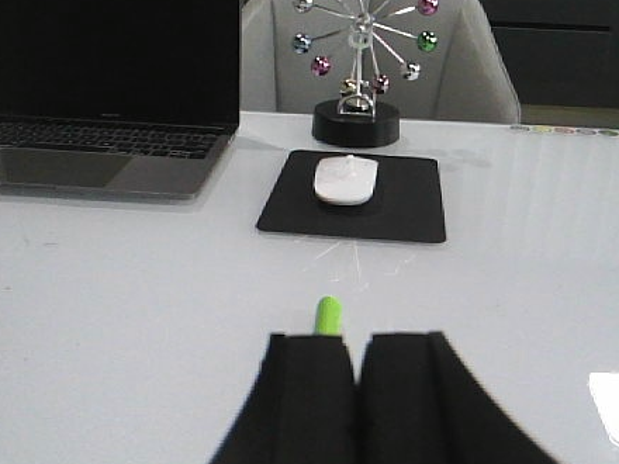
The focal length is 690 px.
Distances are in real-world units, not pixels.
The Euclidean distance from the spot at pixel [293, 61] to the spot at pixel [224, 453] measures 99.2 cm.
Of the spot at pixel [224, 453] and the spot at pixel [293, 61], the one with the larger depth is the spot at pixel [293, 61].
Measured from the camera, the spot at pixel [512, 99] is 93.0 cm away.
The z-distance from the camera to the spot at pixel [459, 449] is 8.5 cm.
